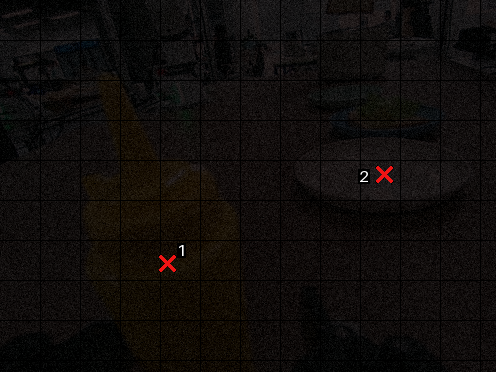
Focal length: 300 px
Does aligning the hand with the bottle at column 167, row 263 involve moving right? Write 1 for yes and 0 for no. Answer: 0
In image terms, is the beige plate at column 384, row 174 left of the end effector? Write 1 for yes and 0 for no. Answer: 0
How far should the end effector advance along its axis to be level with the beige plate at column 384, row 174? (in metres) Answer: about 0.23 m
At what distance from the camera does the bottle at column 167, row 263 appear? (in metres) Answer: about 0.08 m
